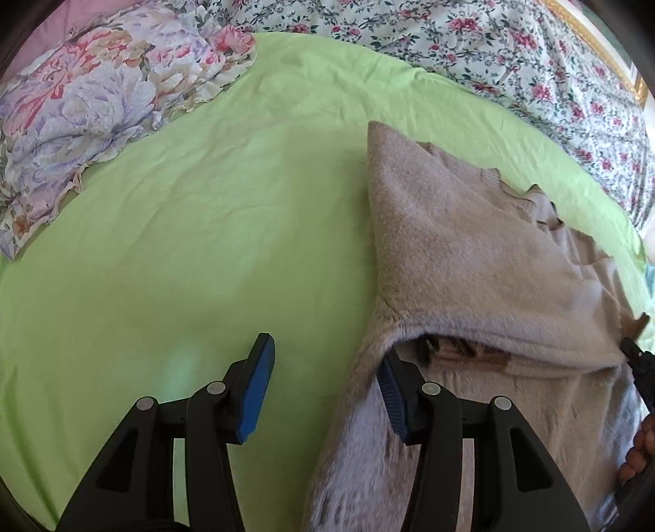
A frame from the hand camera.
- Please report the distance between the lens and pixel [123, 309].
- about 12.3 centimeters
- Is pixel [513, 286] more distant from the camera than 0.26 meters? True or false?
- false
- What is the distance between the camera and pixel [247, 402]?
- about 7.4 centimeters
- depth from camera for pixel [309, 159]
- about 21.6 centimeters
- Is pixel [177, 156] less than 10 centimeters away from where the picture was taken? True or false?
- false
